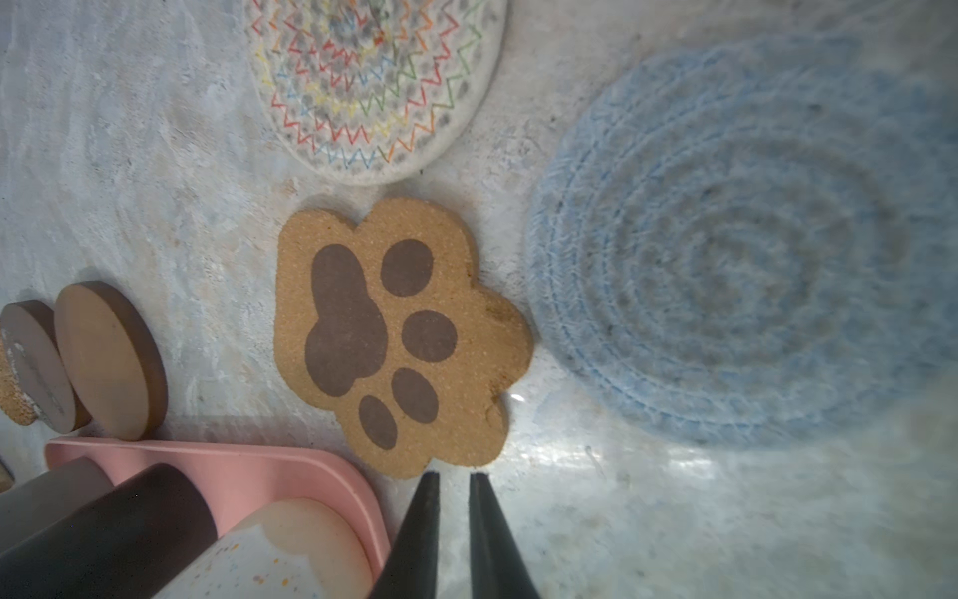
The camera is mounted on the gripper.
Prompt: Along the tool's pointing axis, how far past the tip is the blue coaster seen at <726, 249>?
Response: Estimated 24 mm.

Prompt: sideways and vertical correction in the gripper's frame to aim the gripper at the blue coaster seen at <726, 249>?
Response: To center the blue coaster seen at <726, 249> on the tool axis, the gripper moves 75 mm right and 58 mm up.

